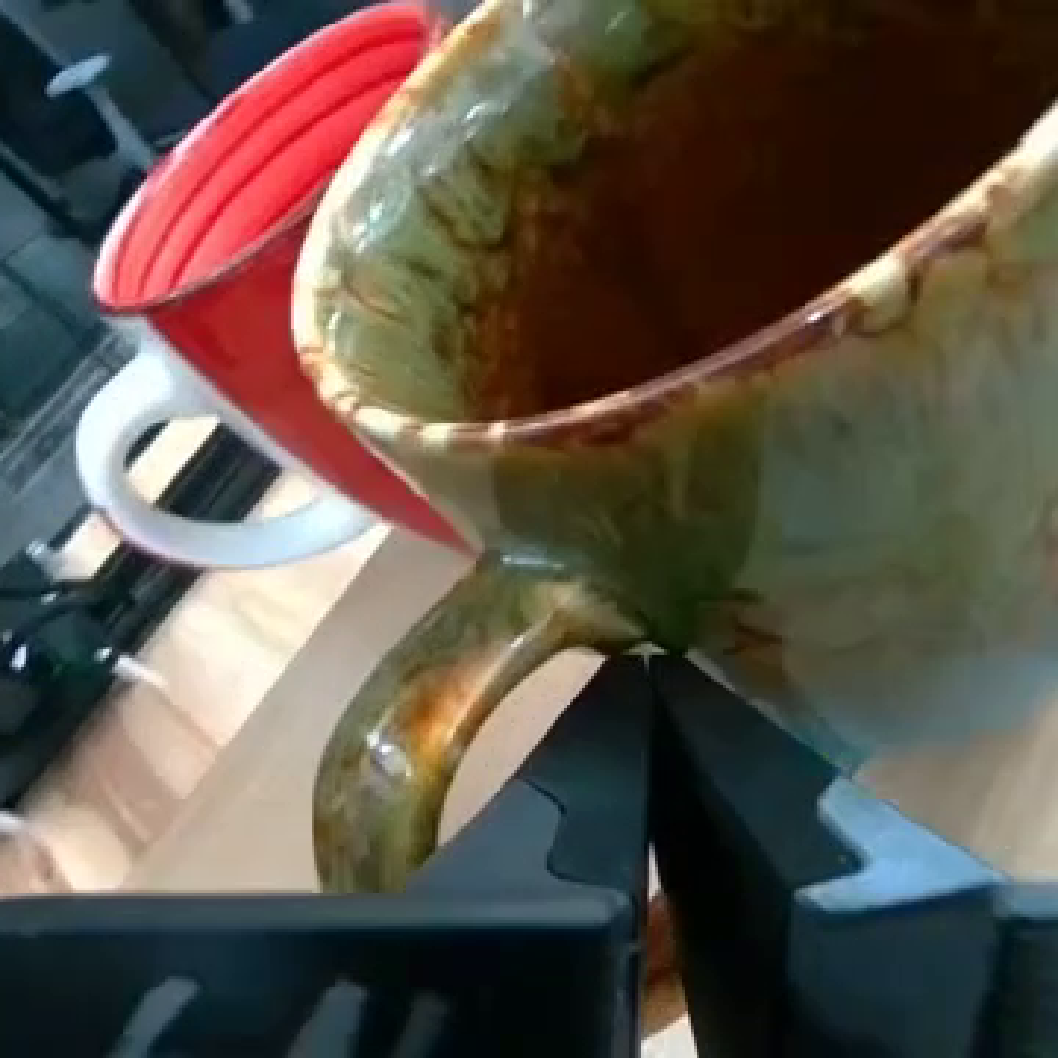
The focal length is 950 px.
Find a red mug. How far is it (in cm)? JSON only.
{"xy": [204, 239], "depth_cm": 21.0}
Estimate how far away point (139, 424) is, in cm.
19.8
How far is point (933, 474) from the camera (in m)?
0.082
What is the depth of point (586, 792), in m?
0.071
